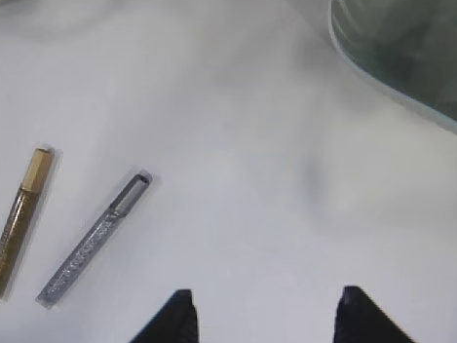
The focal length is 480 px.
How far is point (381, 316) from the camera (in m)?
0.101
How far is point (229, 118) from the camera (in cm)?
34.2
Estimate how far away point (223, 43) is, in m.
0.340
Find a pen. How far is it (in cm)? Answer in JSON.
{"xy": [108, 221], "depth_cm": 35.6}
